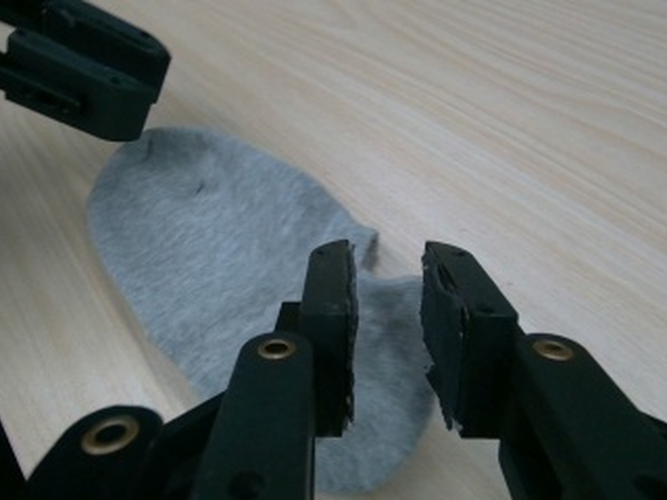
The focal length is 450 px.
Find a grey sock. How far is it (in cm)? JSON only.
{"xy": [211, 217], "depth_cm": 18.8}
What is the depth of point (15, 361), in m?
0.170
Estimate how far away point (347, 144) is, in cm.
21.0
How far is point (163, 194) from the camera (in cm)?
19.5
